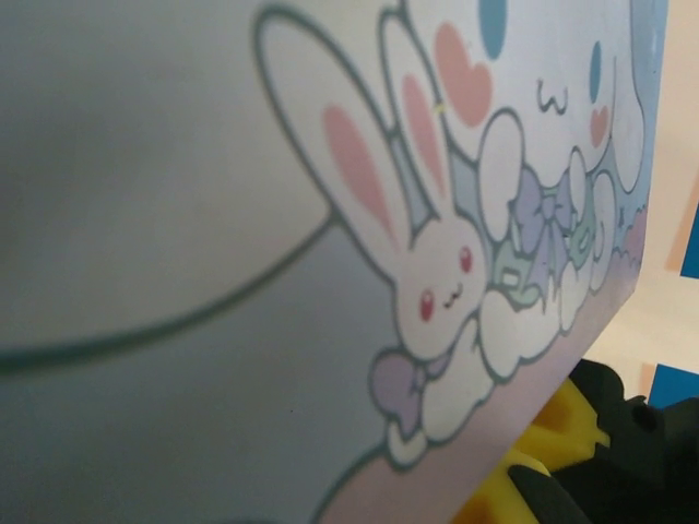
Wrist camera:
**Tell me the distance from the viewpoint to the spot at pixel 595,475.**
9.3 centimeters.

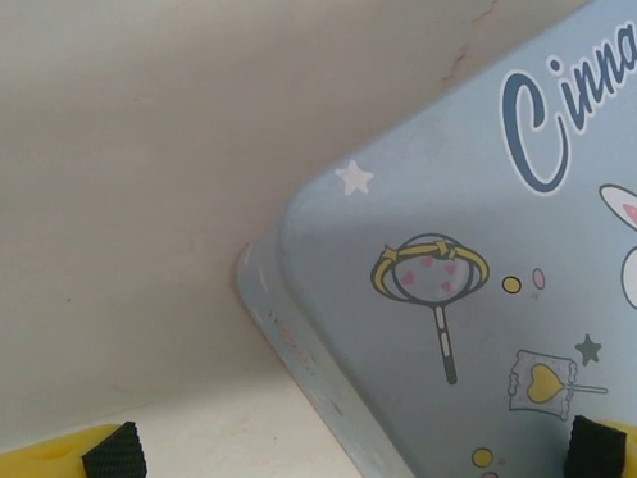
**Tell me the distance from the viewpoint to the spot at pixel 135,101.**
14.8 centimeters.

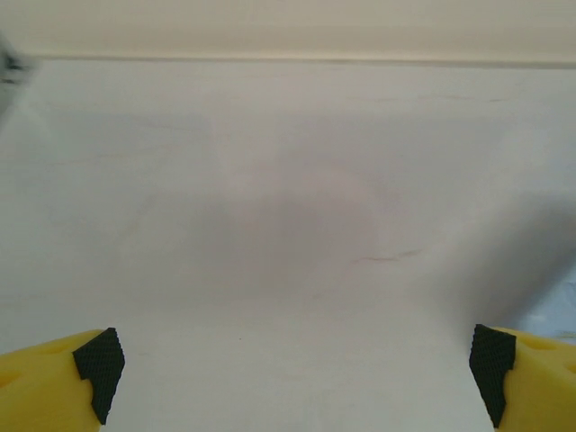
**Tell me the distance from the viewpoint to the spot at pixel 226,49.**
48.3 centimeters.

